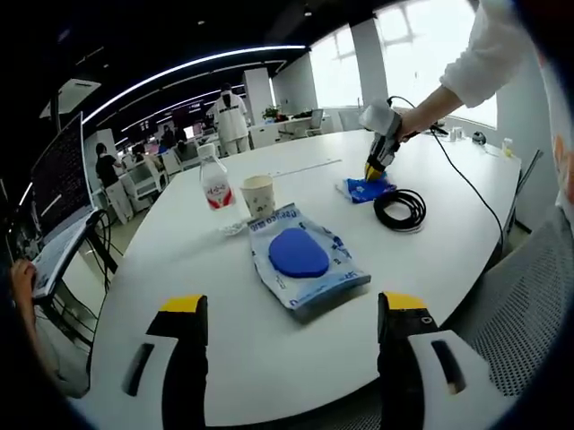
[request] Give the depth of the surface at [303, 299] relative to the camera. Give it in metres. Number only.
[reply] 0.187
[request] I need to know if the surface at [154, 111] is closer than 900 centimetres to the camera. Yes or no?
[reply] Yes.
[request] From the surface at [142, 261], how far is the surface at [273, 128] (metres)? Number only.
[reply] 3.410
